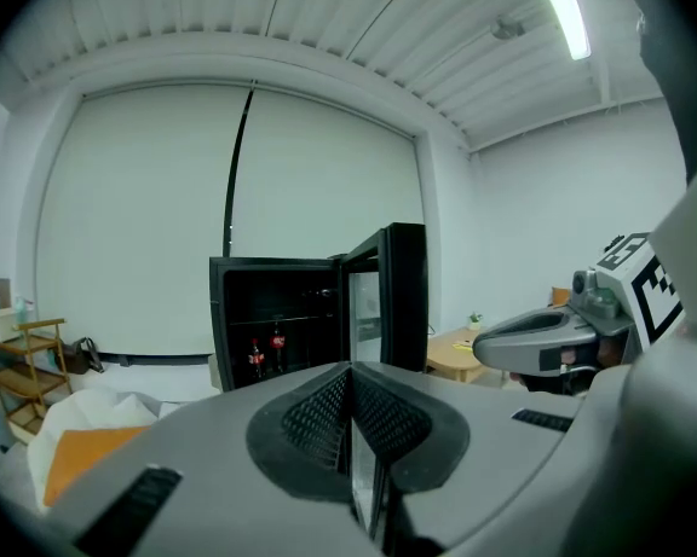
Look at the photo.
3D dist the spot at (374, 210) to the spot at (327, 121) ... 890 millimetres
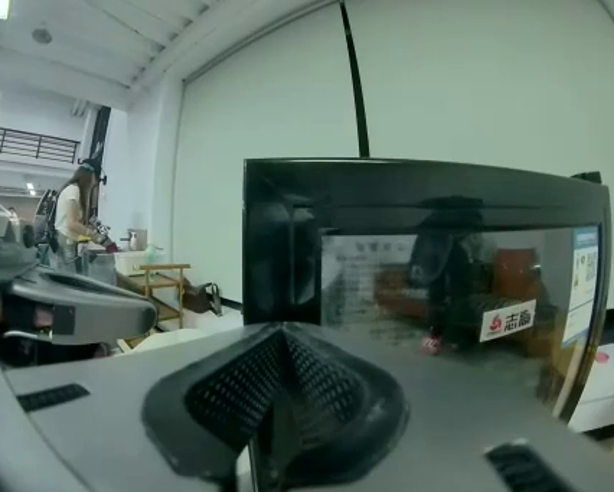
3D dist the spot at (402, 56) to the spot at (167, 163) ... 1938 millimetres
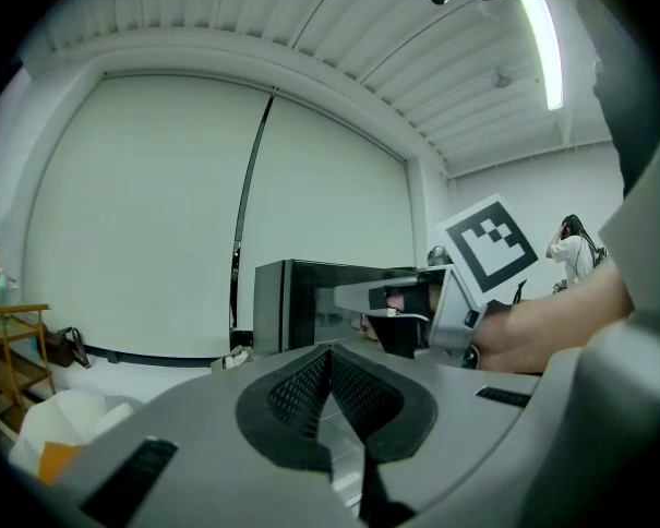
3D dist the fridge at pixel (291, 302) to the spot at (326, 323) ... 71 millimetres
